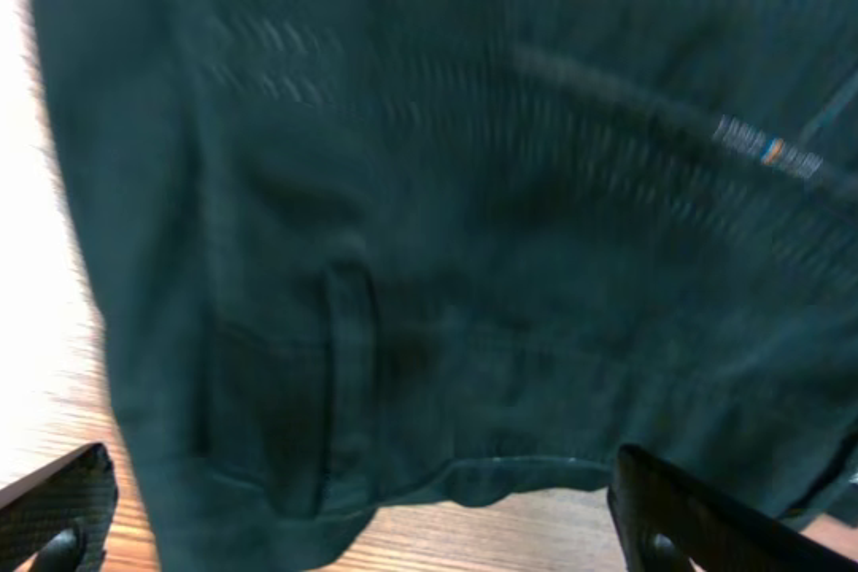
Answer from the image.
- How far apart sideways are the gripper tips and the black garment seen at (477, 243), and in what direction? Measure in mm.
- 33 mm right.
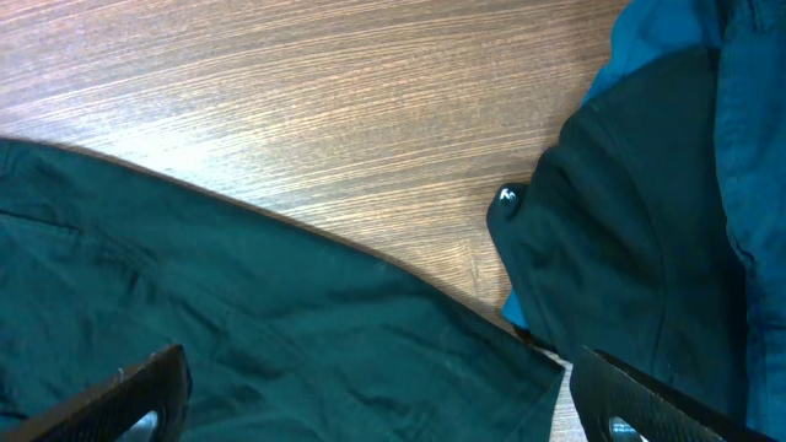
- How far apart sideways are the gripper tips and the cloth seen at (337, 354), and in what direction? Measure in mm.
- 40 mm left.
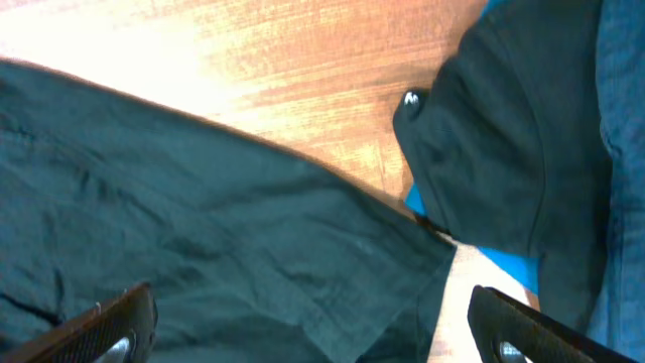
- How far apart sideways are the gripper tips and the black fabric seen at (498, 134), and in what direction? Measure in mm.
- 135 mm right.
